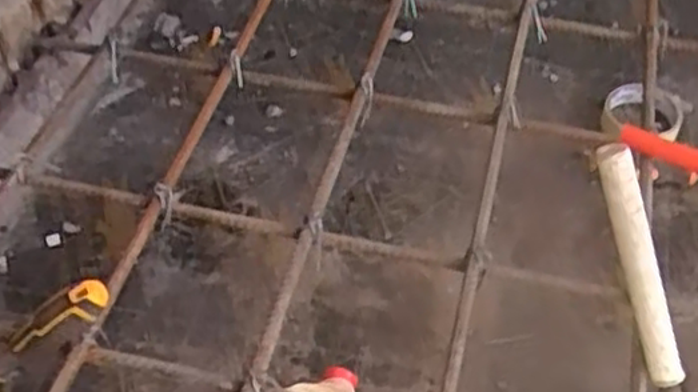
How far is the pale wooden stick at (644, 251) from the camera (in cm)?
65.5
